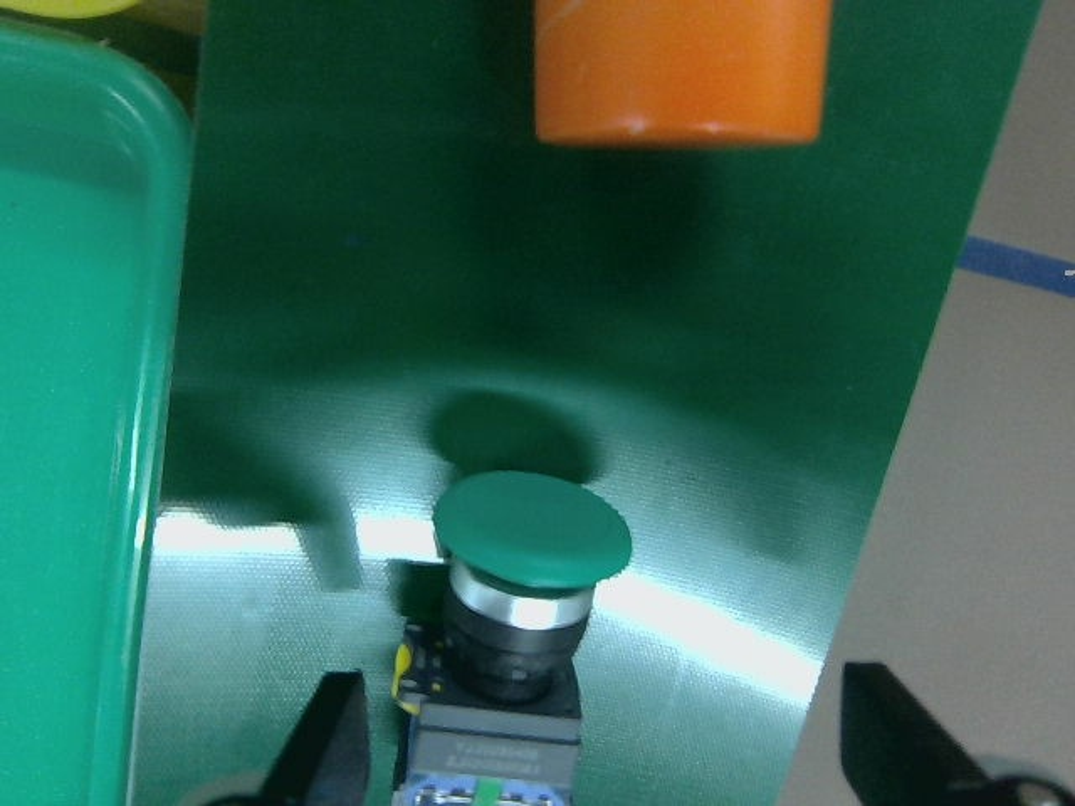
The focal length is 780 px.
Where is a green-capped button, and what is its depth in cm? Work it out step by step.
Position in the image: (531, 529)
Edge pixels: (437, 506), (629, 554)
Span in pixels = √((629 − 437)² + (554 − 506)²) = 198 px
Real span ≈ 3.6 cm
Depth = focal length × real span / span in pixels = 780 × 3.6 / 198 = 14.2 cm
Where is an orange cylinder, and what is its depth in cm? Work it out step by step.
Position in the image: (629, 71)
Edge pixels: (536, 73), (823, 73)
Span in pixels = 823 − 536 = 287 px
Real span ≈ 4.1 cm
Depth = focal length × real span / span in pixels = 780 × 4.1 / 287 = 11.1 cm
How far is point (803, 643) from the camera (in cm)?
17.6
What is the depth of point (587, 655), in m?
0.171
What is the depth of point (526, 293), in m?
0.150
